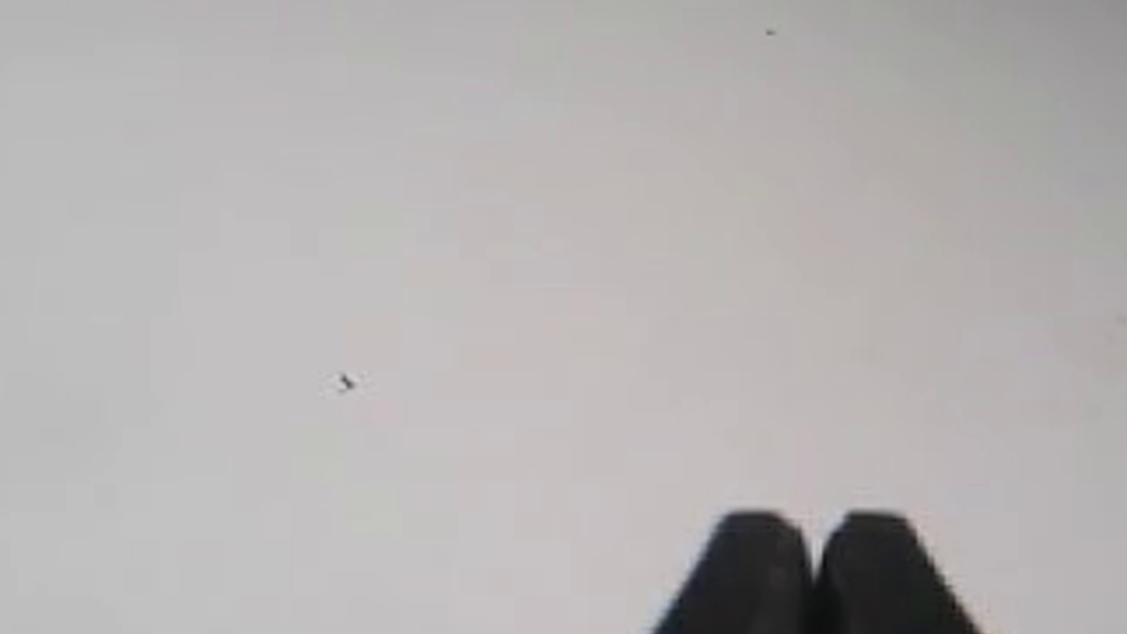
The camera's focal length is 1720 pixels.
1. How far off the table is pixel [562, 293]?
It's 0.0 centimetres up.
